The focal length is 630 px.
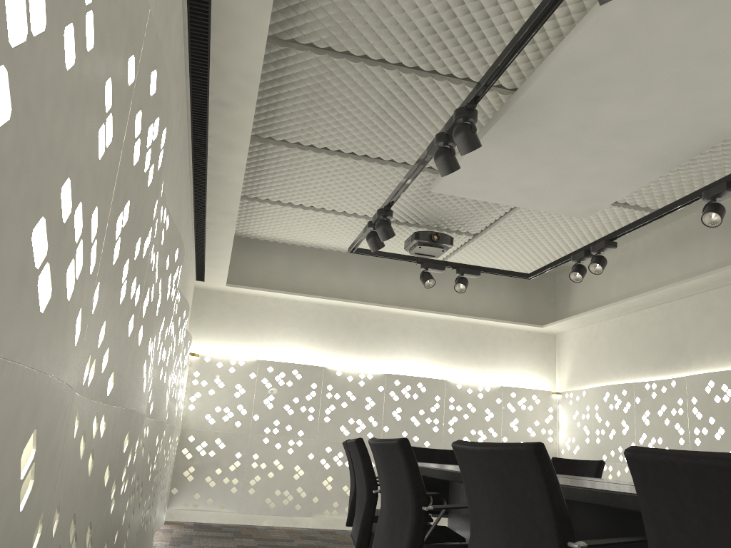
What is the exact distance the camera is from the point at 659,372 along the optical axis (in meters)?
5.03

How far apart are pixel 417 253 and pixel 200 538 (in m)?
2.68

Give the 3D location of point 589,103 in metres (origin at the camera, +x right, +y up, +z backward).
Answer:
(0.92, 0.70, -2.61)

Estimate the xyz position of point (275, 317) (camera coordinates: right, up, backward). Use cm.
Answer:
(-85, -41, -596)

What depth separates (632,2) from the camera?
6.66 feet

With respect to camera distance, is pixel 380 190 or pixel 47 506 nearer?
pixel 47 506

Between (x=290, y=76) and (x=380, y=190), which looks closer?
(x=290, y=76)

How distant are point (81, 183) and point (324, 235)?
15.9 ft

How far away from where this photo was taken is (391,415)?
587 centimetres

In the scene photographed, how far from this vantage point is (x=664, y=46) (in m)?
2.23

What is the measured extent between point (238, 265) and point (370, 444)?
3.89 m

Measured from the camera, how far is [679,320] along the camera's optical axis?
4895 mm

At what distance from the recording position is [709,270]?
4666mm

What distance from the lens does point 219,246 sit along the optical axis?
14.8 feet

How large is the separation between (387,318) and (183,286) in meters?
2.51

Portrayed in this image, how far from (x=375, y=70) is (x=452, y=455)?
266 cm

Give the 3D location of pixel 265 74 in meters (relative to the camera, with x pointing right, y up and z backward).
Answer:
(-0.51, 1.01, -3.21)

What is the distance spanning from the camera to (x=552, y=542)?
1.42m

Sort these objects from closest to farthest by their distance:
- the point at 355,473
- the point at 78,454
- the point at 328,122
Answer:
1. the point at 78,454
2. the point at 355,473
3. the point at 328,122

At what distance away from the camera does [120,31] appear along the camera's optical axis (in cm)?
92

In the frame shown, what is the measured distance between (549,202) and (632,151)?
0.70 metres

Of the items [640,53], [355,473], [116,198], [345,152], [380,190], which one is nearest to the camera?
[116,198]

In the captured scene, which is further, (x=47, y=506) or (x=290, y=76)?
(x=290, y=76)
